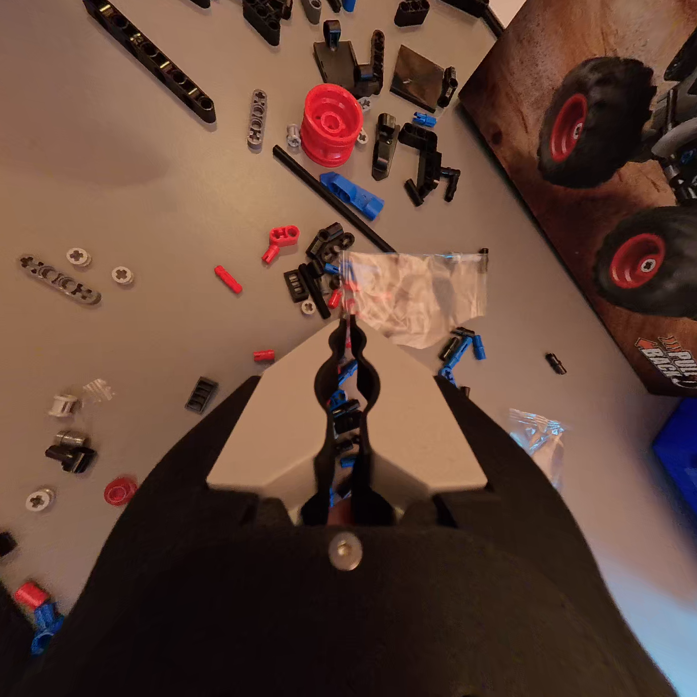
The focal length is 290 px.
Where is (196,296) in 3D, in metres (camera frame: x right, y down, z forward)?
(-0.074, -0.025, 0.142)

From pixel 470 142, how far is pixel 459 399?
0.641 ft

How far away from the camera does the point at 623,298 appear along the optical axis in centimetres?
19.3

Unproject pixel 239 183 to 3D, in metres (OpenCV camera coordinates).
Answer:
(-0.057, -0.086, 0.153)

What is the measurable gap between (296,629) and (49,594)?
0.483 ft

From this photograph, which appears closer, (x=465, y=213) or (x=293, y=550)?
(x=293, y=550)

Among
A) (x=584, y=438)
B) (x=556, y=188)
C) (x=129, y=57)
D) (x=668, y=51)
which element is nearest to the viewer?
(x=668, y=51)

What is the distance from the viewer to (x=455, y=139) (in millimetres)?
194

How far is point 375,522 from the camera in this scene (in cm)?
15.5

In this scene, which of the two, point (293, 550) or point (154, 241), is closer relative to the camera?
point (293, 550)

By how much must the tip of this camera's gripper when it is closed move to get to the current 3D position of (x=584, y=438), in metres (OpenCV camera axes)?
(0.163, 0.077, 0.051)

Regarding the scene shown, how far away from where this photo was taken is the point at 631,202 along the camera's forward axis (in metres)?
0.158

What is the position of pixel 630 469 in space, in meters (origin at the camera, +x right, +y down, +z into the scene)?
(0.206, 0.088, 0.213)

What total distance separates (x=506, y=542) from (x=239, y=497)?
5.3 centimetres

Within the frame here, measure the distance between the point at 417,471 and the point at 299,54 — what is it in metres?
0.225

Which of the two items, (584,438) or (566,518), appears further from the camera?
(584,438)

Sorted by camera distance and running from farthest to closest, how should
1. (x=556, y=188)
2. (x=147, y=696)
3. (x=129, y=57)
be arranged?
(x=556, y=188), (x=129, y=57), (x=147, y=696)

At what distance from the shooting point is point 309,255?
0.156 meters

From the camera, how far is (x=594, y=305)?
0.210m

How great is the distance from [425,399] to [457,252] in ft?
0.443

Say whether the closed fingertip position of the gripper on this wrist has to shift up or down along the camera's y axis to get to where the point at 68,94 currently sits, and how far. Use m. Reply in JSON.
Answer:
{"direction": "up", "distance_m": 0.101}

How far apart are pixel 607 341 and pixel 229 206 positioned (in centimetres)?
27.0

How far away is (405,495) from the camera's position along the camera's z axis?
0.224 ft

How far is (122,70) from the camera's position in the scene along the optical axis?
141mm

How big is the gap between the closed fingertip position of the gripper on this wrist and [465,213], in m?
0.112

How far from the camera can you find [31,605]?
0.366 feet

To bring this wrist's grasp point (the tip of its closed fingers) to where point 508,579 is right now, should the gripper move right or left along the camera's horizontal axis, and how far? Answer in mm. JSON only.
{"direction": "right", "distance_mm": 25}
